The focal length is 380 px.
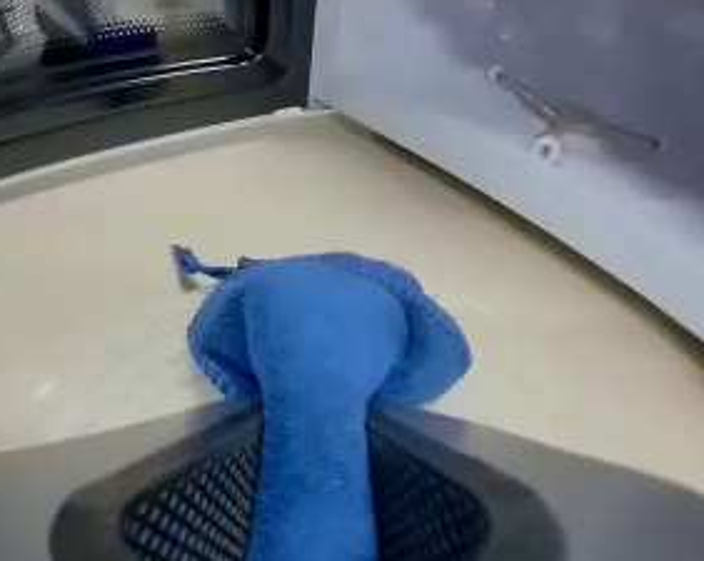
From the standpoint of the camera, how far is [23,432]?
107 millimetres

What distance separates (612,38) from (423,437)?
405mm

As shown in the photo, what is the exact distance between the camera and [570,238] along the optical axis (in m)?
0.199

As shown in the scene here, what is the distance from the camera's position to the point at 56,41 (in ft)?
0.479

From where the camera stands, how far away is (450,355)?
0.399ft

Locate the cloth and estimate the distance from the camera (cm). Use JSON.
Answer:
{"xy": [318, 350], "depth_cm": 10.3}

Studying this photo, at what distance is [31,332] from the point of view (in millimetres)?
131

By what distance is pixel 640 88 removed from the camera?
0.282 m

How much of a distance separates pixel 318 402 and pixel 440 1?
0.380 m

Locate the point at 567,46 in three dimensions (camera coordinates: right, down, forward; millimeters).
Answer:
(230, -231, 319)

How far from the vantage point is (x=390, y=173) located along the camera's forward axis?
253 millimetres

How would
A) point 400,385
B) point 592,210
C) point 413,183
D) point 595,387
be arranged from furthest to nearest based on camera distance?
point 413,183
point 592,210
point 595,387
point 400,385

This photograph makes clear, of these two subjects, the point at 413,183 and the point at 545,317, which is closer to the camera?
the point at 545,317

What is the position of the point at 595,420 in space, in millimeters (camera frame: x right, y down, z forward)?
(106, 63, 152)

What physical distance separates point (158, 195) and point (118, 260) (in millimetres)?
55

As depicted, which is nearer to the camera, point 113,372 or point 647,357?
point 113,372

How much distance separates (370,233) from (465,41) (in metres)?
0.277

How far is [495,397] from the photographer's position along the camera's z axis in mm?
154

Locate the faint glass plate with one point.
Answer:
(68, 360)
